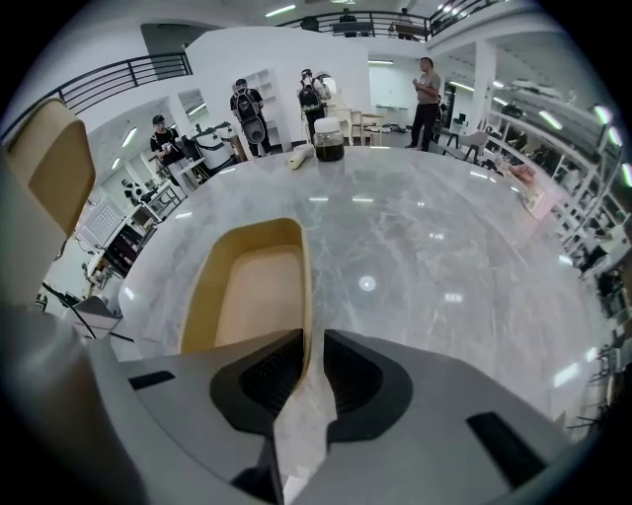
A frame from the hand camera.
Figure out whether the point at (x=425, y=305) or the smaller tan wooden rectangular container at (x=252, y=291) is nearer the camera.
The point at (x=425, y=305)
